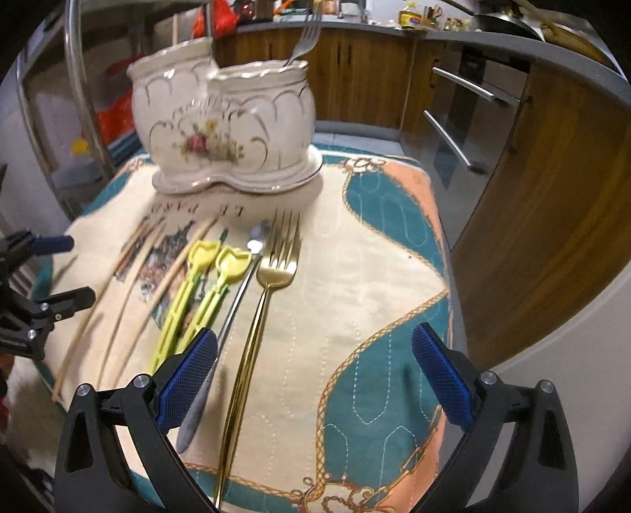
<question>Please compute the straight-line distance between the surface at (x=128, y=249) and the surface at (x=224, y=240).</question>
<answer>10.3 cm</answer>
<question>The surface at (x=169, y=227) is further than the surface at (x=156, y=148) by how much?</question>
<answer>3.1 cm.</answer>
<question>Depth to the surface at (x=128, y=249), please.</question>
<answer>Somewhere near 17.9 cm.</answer>
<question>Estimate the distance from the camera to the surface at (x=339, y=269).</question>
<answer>17.1 cm or so.</answer>
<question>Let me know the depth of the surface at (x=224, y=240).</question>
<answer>Maybe 18.7 cm.</answer>
